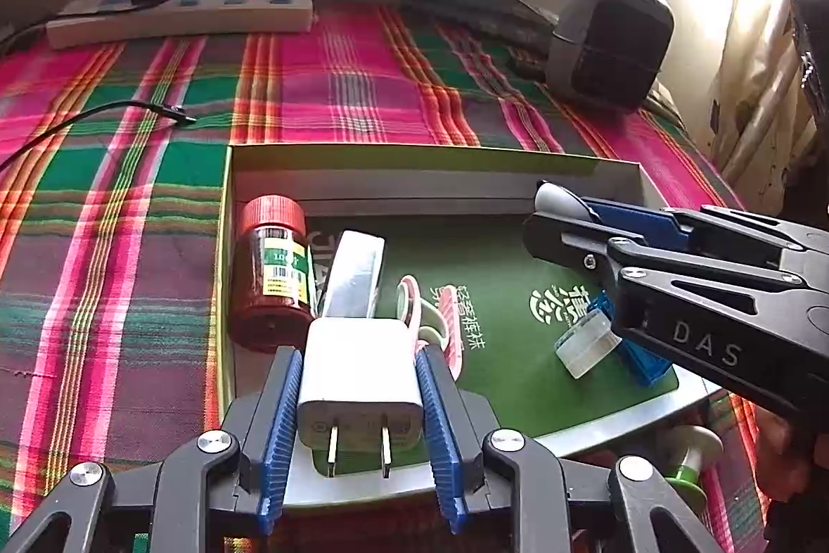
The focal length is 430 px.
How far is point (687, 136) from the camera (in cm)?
39.6
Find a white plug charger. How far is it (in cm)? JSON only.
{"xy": [360, 385], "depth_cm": 10.3}
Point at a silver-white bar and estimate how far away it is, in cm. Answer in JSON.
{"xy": [356, 272], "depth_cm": 17.6}
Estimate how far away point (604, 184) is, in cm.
23.6
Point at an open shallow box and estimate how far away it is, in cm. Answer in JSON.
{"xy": [427, 174], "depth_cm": 21.2}
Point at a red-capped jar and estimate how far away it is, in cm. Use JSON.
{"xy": [272, 276], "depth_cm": 14.3}
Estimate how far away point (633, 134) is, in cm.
35.2
